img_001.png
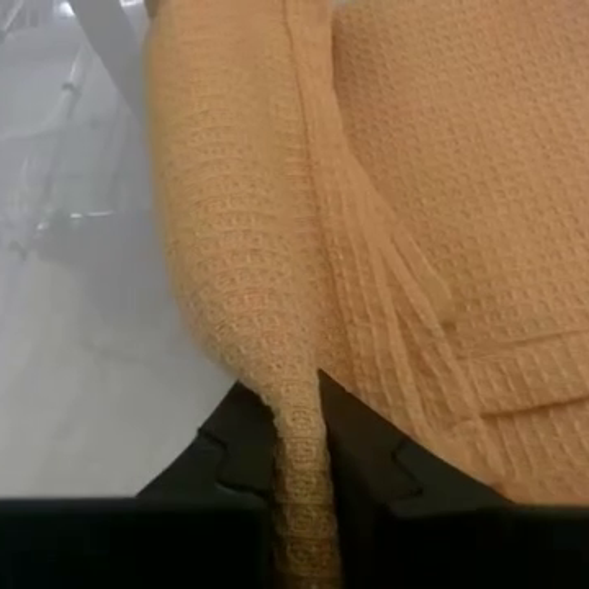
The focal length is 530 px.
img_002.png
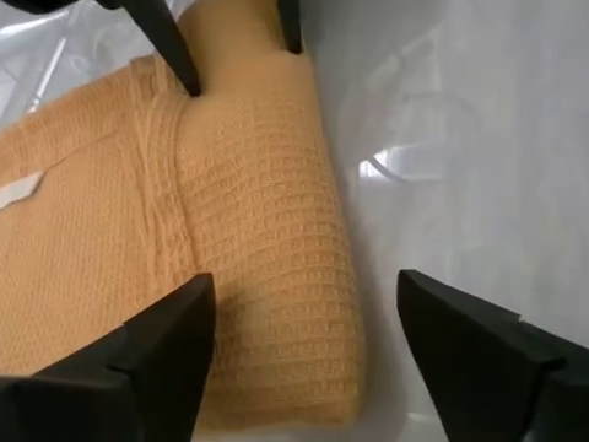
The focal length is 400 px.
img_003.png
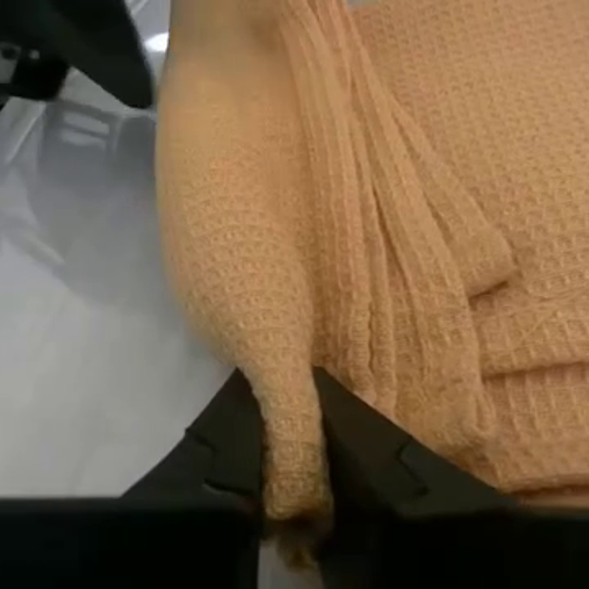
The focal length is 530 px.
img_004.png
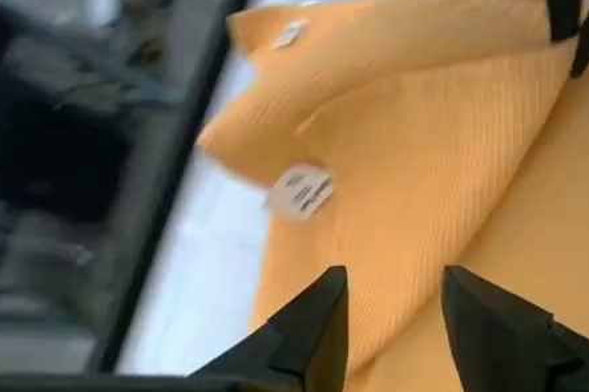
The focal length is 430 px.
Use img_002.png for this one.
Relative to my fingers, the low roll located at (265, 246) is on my left.
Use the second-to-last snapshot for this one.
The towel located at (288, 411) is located 2.5 centimetres from the end effector's fingertips.
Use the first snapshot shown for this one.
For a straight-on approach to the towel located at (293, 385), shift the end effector 0.2 centimetres left and 1.1 centimetres up.
